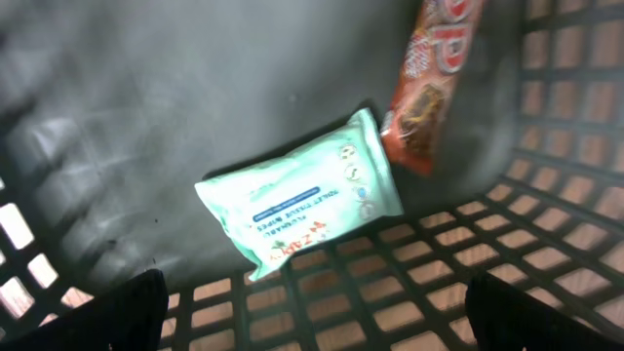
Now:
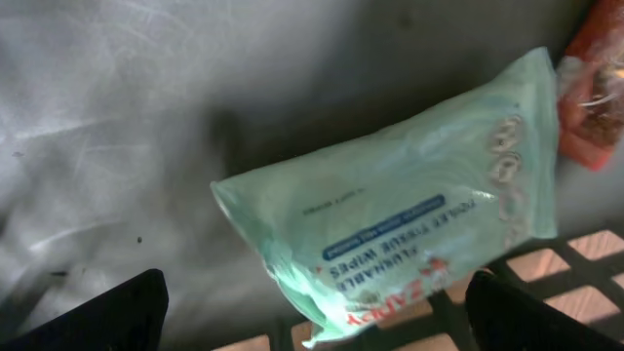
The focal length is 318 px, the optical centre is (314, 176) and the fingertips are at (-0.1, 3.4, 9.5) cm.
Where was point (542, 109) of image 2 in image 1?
[366, 139]
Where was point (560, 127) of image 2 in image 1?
[384, 148]
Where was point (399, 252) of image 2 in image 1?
[295, 218]
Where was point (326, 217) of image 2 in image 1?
[253, 199]
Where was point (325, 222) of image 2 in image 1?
[252, 201]
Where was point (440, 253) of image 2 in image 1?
[320, 219]
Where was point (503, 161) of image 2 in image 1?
[352, 167]
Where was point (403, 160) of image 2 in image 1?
[294, 168]
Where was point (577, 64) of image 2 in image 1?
[390, 115]
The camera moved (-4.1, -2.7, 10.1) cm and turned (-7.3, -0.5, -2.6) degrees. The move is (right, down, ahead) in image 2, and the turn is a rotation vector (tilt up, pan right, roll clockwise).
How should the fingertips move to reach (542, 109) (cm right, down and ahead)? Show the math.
Same point in image 1: (366, 139)
Lens distortion: small
Without the rotation = (366, 139) rotated by (7.3, 0.5, 2.6) degrees = (373, 100)
Parallax in x = 373 − 542 = -169 px
Pixels from centre = 373 − 314 = 59 px
Depth = (focal length × move right − pixels from centre × move ahead) ÷ parallax = (318 × (-4.1) − 59 × 10.1) ÷ (-169) = (-1303.8 − 595.9) ÷ (-169) = -1899.7 ÷ (-169) = 11.2 cm
Right of the camera = (x − centre x) × depth ÷ focal length = (542 − 314) × 11.2 ÷ 318 = 8.0 cm
Down from the camera = (y − centre y) × depth ÷ focal length = (109 − 176) × 11.2 ÷ 318 = -2.4 cm
From the fingertips = (right, down, depth) − fingertips = (8.0, -2.4, 11.2) − (-0.1, 3.4, 9.5) = (8.1, -5.8, 1.7) cm
Between the fingers? no
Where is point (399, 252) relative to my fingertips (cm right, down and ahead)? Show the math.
Same point in image 1: (295, 218)
Lens distortion: small
Without the rotation = (295, 218) rotated by (7.3, 0.5, 2.6) degrees = (297, 176)
Parallax in x = 297 − 399 = -102 px
Pixels from centre = 297 − 314 = -17 px
Depth = (focal length × move right − pixels from centre × move ahead) ÷ parallax = (318 × (-4.1) − (-17) × 10.1) ÷ (-102) = (-1303.8 − (-171.7)) ÷ (-102) = -1132.1 ÷ (-102) = 11.1 cm
Right of the camera = (x − centre x) × depth ÷ focal length = (399 − 314) × 11.1 ÷ 318 = 3.0 cm
Down from the camera = (y − centre y) × depth ÷ focal length = (252 − 176) × 11.1 ÷ 318 = 2.7 cm
From the fingertips = (right, down, depth) − fingertips = (3.0, 2.7, 11.1) − (-0.1, 3.4, 9.5) = (3.1, -0.7, 1.6) cm
Between the fingers? no
